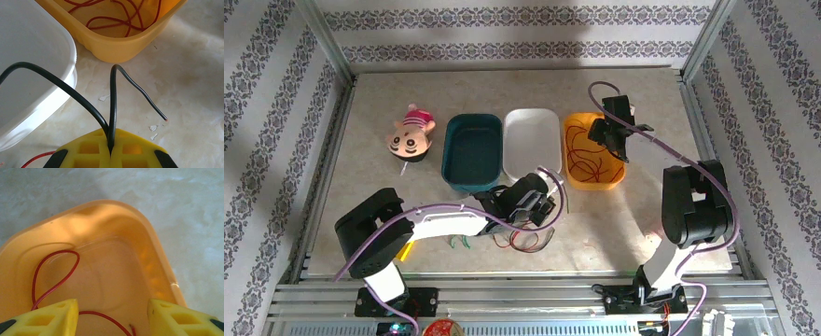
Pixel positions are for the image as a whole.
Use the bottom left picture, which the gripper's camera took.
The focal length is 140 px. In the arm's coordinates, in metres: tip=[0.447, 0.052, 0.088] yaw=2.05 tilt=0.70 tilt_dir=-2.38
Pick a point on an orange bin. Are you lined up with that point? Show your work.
Orange bin: pixel (159, 262)
Spot straight below the gripper: (126, 296)
Gap right in the picture ~ 0.034 m
Gap up in the picture ~ 0.030 m
Picture right, in the arm's axes = (cos(yaw), sin(yaw)) = (cos(2.05), sin(2.05)) = (-0.461, 0.887)
Picture up, in the arm's axes = (-sin(yaw), cos(yaw)) = (-0.887, -0.461)
Move = gap right * picture right + gap up * picture up = 0.034 * (-0.461, 0.887) + 0.030 * (-0.887, -0.461) = (-0.042, 0.016) m
Goal = tip + move = (0.447, 0.052) + (-0.042, 0.016) = (0.405, 0.068) m
Length of the move = sqrt((-0.042)**2 + 0.016**2) = 0.045 m
Lined up (within 0.02 m)? 0.045 >= 0.02, so no
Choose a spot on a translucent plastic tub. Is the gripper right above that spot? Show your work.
Translucent plastic tub: pixel (115, 238)
Spot straight below the gripper: (126, 296)
Gap right in the picture ~ -0.012 m
Gap up in the picture ~ 0.070 m
Picture right, in the arm's axes = (cos(yaw), sin(yaw)) = (cos(2.05), sin(2.05)) = (-0.461, 0.887)
Picture up, in the arm's axes = (-sin(yaw), cos(yaw)) = (-0.887, -0.461)
Move = gap right * picture right + gap up * picture up = -0.012 * (-0.461, 0.887) + 0.070 * (-0.887, -0.461) = (-0.057, -0.043) m
Goal = tip + move = (0.447, 0.052) + (-0.057, -0.043) = (0.390, 0.009) m
Length of the move = sqrt((-0.057)**2 + (-0.043)**2) = 0.071 m
Lined up (within 0.02 m)? 0.071 >= 0.02, so no
